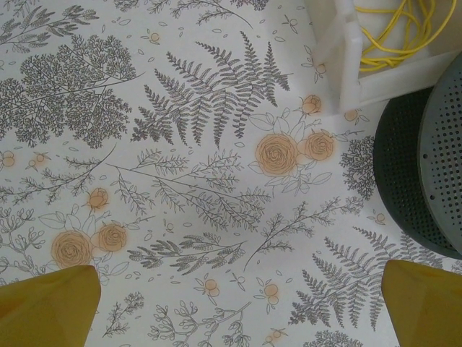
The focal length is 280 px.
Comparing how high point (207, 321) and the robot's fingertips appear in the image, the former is lower.
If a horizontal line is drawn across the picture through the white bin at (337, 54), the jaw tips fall below it.
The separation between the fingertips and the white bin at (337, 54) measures 8 inches.
